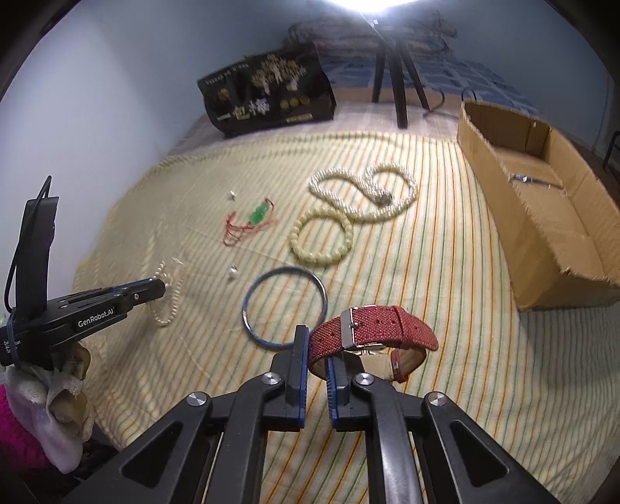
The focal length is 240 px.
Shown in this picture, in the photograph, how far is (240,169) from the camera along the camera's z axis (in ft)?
1.05

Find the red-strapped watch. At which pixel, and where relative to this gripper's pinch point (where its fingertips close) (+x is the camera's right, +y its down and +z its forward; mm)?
(374,333), offset (24, -11, -37)

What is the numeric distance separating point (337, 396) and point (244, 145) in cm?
40.6

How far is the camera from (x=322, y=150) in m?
0.29

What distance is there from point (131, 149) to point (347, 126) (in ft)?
1.61

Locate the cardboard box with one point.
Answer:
[543,216]

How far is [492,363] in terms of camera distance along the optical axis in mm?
123

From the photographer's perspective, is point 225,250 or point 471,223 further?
point 225,250

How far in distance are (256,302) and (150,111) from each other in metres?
0.59

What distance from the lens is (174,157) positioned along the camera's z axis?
0.43 m

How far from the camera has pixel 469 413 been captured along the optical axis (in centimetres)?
11.1

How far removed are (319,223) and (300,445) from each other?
0.618ft

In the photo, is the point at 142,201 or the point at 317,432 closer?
the point at 317,432

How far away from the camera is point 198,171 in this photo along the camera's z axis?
35.5cm

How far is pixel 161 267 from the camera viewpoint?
252 millimetres

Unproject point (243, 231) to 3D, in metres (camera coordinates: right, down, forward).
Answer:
(-0.073, -0.041, 0.245)

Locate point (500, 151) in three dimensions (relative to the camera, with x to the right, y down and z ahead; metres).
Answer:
(0.260, -0.163, 0.221)

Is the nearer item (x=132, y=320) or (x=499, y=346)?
(x=499, y=346)

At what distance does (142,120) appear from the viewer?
1.266 ft
